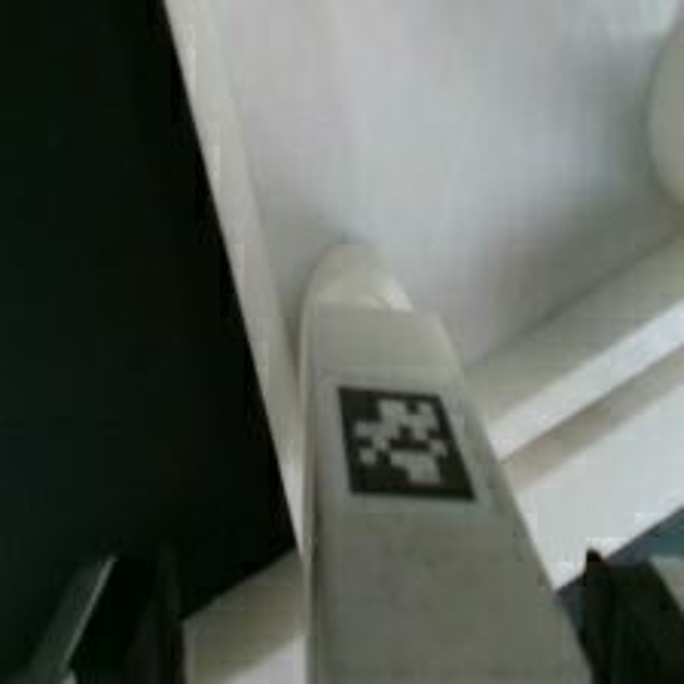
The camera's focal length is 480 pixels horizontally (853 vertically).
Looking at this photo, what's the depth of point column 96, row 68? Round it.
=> roughly 14 centimetres
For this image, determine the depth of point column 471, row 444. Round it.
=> roughly 9 centimetres
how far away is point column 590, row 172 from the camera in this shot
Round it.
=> roughly 15 centimetres
